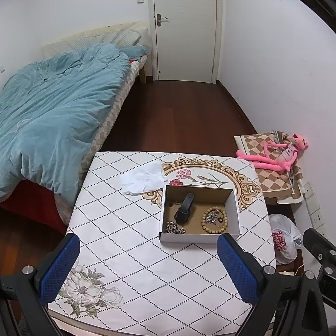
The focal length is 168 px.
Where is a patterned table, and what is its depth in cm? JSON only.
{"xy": [134, 262], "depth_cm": 35.8}
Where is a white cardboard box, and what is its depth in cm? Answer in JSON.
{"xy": [190, 237], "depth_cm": 33.6}
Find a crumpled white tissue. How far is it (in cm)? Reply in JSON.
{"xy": [143, 177], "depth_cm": 48.9}
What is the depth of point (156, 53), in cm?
170.4
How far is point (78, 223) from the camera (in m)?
0.421
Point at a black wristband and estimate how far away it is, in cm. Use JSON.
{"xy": [184, 209], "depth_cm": 37.8}
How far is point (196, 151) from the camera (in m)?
1.186
